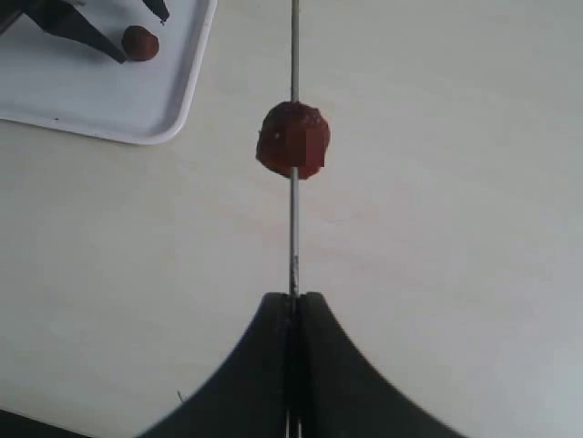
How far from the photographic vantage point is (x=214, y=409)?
2.65 inches

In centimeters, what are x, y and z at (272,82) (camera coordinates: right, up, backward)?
(-1.5, 10.1, -37.7)

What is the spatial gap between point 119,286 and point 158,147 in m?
0.110

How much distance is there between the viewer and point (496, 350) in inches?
13.12

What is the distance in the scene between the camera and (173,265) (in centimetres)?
33.3

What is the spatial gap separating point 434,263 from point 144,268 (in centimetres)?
21.8

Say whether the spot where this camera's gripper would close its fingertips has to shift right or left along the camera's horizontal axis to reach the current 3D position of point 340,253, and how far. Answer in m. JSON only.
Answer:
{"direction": "right", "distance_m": 0.037}

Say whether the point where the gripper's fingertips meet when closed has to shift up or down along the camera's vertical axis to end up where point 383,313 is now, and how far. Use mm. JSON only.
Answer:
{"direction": "down", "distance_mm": 48}

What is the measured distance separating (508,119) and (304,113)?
12.89 inches

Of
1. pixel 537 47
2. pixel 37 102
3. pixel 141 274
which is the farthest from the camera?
pixel 537 47

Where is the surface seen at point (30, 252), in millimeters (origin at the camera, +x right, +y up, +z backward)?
(-188, -36, -328)

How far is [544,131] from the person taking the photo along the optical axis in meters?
0.382

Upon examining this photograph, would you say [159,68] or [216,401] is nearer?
[216,401]

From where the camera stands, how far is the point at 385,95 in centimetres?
38.1

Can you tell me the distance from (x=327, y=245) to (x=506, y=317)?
143mm

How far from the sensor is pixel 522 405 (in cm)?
32.5

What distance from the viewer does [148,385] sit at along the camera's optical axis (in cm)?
31.1

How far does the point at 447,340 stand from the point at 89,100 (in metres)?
0.332

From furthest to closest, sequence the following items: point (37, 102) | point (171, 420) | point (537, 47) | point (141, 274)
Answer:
point (537, 47)
point (37, 102)
point (141, 274)
point (171, 420)

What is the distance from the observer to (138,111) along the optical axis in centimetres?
36.1

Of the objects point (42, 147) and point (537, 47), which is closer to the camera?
point (42, 147)

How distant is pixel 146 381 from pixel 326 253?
0.155 metres

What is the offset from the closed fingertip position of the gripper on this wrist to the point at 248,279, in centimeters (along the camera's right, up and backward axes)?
(-3.3, -2.3, -21.3)

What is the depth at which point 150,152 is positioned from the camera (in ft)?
1.161

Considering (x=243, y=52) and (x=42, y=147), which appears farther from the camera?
(x=243, y=52)

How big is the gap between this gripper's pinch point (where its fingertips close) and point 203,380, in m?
0.222

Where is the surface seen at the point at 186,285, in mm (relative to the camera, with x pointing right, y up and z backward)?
(-76, -60, -330)
